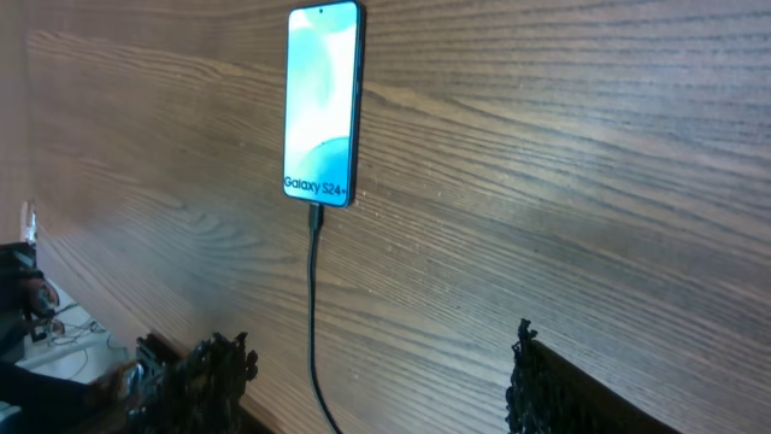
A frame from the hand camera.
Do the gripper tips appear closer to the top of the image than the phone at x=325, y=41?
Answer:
no
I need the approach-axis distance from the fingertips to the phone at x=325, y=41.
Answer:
around 263 millimetres
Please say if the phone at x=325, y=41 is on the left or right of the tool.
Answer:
left
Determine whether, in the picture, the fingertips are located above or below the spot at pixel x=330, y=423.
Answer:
above
